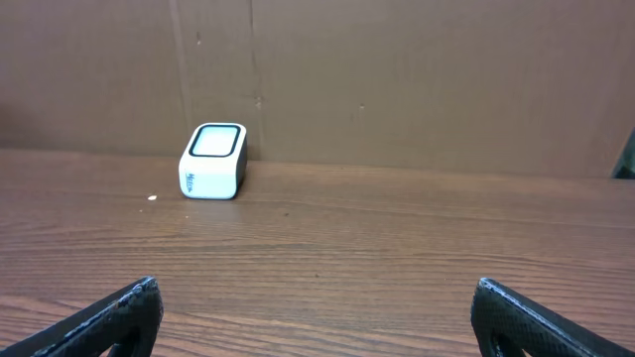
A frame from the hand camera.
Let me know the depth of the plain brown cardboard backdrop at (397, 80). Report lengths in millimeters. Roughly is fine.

Approximately 570 mm

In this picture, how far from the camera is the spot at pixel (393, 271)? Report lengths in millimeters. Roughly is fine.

Approximately 367 mm

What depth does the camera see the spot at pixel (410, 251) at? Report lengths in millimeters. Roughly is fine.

Approximately 399 mm

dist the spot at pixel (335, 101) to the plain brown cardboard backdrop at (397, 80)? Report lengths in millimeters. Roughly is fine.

Approximately 115 mm

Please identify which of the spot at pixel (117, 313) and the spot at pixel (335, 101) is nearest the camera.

The spot at pixel (117, 313)

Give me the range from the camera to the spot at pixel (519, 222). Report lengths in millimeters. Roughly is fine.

Approximately 460 mm

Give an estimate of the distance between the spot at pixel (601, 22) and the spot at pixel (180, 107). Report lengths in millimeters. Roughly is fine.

Approximately 734 mm

